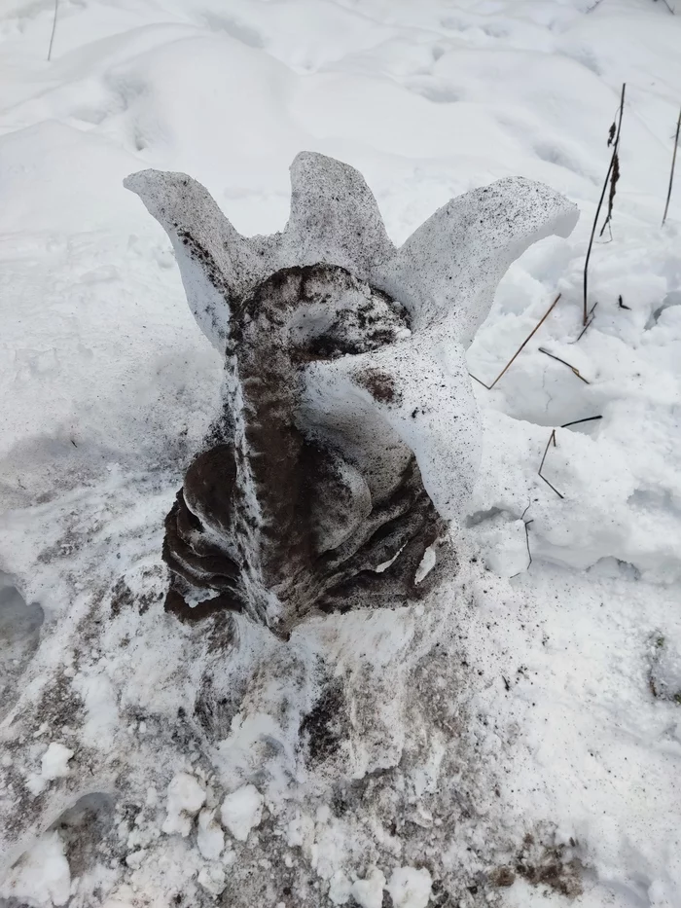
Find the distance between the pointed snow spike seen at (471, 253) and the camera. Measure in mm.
837
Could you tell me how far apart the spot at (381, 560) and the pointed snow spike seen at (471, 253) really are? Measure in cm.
38.0
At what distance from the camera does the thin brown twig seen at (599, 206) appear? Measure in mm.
1311
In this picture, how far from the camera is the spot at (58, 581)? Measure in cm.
115.7
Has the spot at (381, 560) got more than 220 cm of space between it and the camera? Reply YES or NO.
NO
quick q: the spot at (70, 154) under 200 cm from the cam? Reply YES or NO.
YES
